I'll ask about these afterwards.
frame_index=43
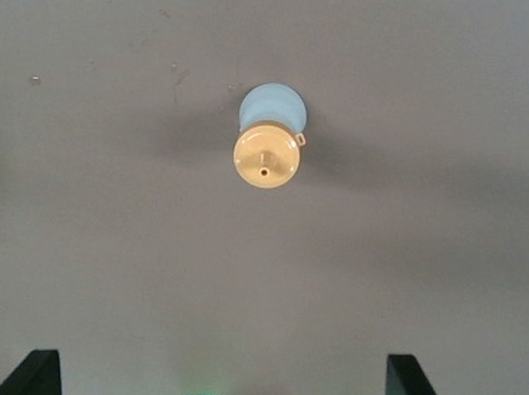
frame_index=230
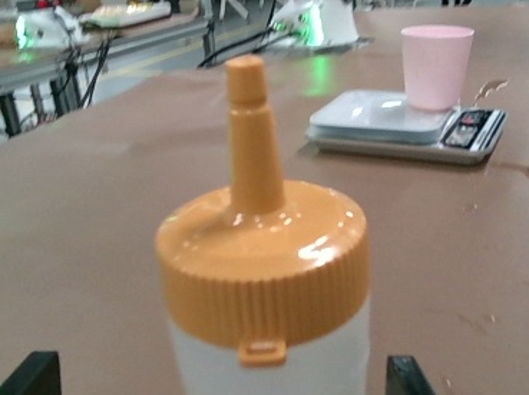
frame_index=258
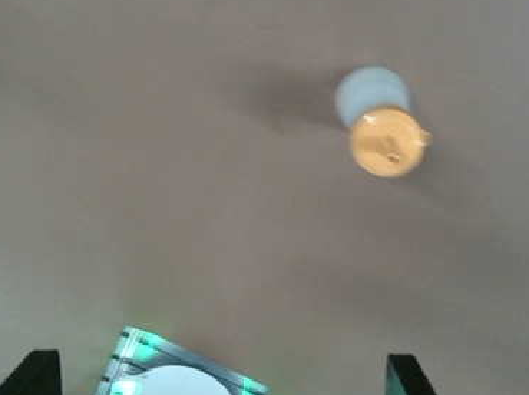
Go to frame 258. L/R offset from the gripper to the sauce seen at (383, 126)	right 10.1 cm
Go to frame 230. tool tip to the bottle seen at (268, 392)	3.2 cm
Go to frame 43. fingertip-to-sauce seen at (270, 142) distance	28.7 cm
